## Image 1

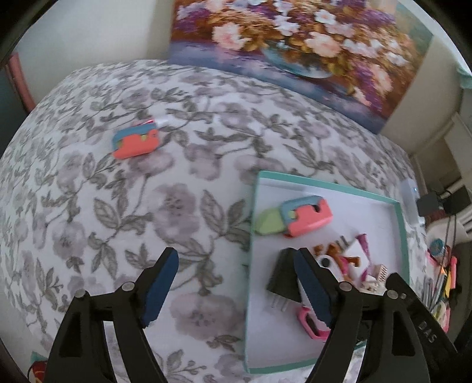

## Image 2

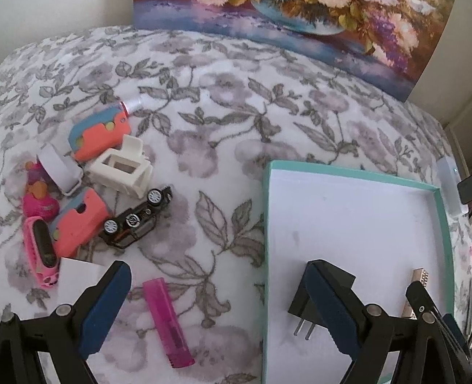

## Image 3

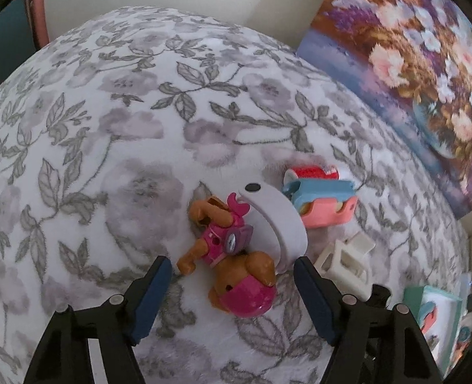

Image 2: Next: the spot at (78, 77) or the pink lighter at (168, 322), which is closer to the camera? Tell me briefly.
the pink lighter at (168, 322)

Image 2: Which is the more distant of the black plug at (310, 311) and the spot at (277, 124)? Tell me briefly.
I think the spot at (277, 124).

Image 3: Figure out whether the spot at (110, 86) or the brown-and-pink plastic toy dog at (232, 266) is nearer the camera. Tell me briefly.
The brown-and-pink plastic toy dog at (232, 266) sits closer.

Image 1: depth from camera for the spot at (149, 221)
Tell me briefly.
I'd say 0.195 m.

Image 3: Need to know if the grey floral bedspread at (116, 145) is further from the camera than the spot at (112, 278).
yes

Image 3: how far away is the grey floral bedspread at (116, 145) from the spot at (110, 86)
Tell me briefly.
That's roughly 0.094 m.

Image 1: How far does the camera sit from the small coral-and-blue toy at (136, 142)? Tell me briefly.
Its depth is about 0.211 m.

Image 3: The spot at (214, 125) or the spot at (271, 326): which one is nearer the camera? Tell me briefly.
The spot at (271, 326) is closer.

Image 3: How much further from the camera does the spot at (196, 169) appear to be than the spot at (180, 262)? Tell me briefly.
It's 0.037 m farther away.

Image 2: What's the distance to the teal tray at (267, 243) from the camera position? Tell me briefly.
0.168 m.

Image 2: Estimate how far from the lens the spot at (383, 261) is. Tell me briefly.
0.204 m or so.

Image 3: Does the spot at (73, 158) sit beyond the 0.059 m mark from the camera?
yes

